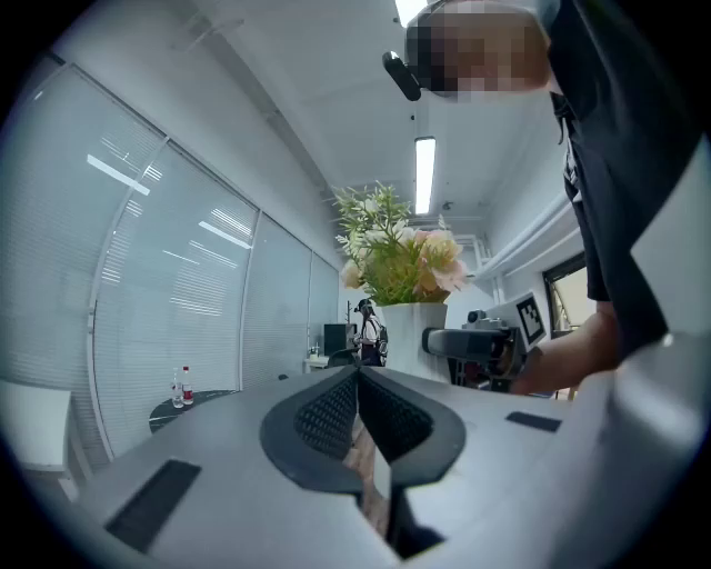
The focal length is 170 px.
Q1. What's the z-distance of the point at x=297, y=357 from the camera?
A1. 196 cm

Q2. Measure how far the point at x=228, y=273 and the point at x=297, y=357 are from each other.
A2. 131 cm

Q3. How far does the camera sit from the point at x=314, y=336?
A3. 242 cm

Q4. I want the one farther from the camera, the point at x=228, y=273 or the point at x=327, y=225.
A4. the point at x=327, y=225

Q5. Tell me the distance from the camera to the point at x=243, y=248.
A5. 136 cm

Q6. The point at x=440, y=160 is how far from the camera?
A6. 188 cm

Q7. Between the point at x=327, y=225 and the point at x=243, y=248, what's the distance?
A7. 197 cm

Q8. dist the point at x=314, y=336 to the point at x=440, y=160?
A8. 313 cm

